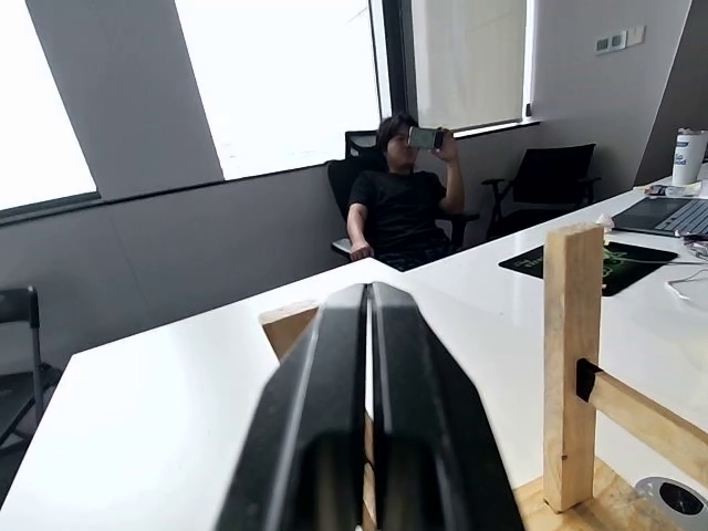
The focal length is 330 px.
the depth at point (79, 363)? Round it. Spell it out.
twenty-four inches
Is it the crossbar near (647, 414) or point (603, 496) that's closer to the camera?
the crossbar near (647, 414)
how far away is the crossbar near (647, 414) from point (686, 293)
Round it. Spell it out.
seventeen inches
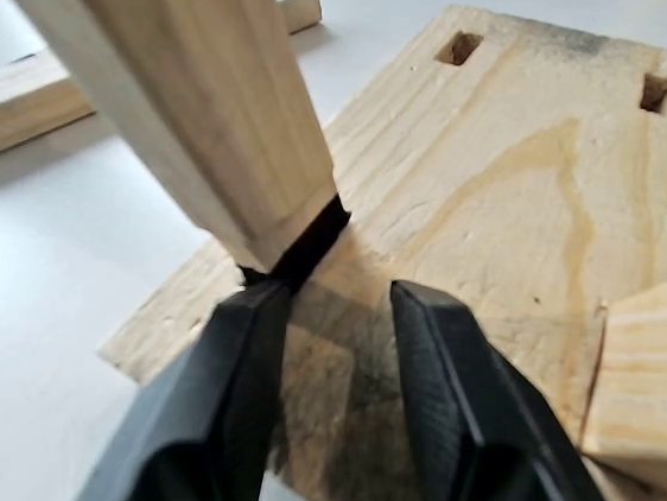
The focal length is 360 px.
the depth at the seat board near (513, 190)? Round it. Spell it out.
five inches
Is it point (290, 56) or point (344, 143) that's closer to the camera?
point (290, 56)
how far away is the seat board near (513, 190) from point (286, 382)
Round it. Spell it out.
four inches
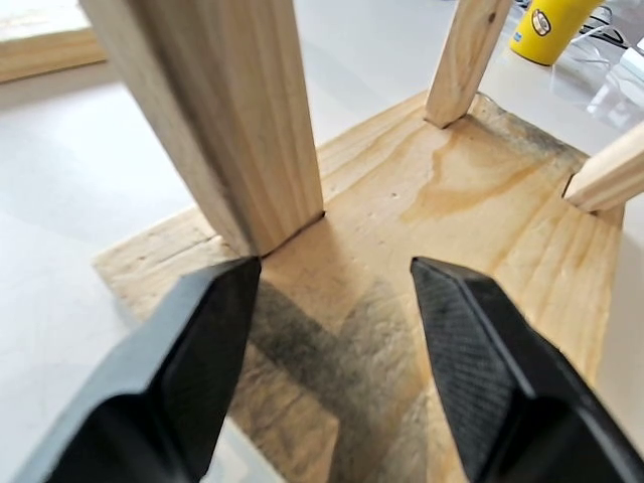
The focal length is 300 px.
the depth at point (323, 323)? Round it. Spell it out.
four inches
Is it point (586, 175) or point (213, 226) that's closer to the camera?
point (213, 226)
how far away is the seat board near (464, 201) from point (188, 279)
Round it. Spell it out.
five inches
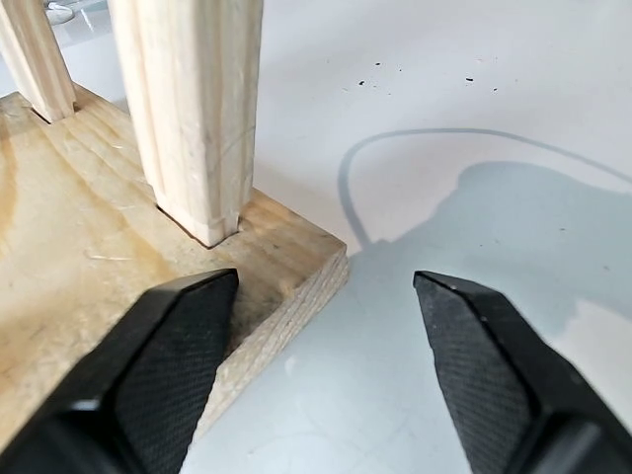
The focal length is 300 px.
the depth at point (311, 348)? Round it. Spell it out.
five inches
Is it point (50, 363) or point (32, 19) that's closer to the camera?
point (50, 363)
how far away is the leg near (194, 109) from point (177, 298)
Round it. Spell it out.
two inches
